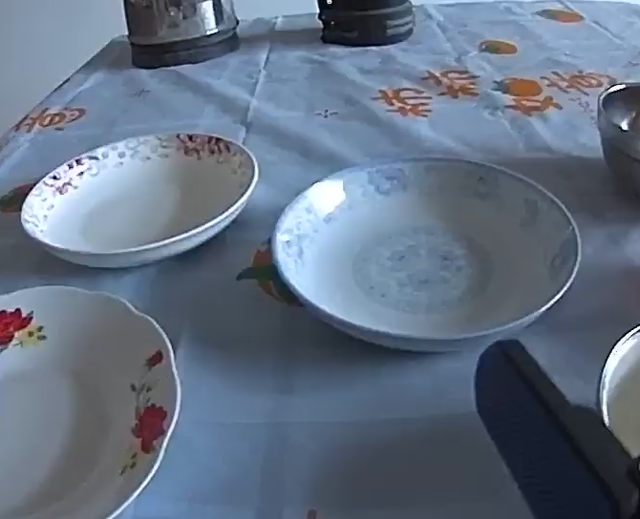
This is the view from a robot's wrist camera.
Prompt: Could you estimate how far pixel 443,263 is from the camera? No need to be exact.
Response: Roughly 14in.

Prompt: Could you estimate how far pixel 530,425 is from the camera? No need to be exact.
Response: Roughly 4in.

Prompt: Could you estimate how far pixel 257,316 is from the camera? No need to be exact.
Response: Roughly 13in.

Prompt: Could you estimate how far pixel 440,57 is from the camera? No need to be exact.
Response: Roughly 26in.

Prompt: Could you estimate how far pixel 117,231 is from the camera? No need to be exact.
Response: Roughly 16in.

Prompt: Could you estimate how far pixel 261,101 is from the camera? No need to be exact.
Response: Roughly 23in.

